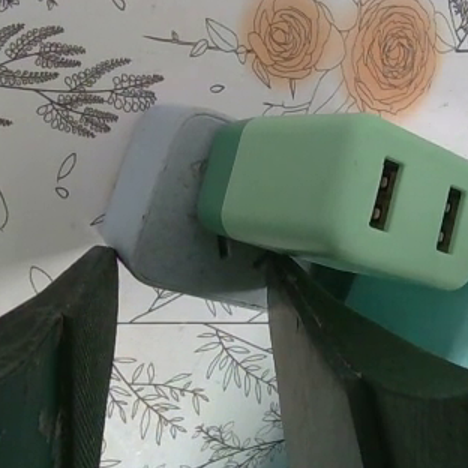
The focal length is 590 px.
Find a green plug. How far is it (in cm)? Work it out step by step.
Position in the image: (345, 192)
Edges: (328, 264), (365, 114)
Apparent size = √((365 − 328)² + (264 − 114)²) = 154 px
Physical size ≈ 2.6 cm
Depth = focal length × physical size / apparent size = 590 × 2.6 / 154 = 10.0 cm
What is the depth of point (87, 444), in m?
0.115
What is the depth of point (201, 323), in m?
0.180
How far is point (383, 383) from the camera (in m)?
0.065
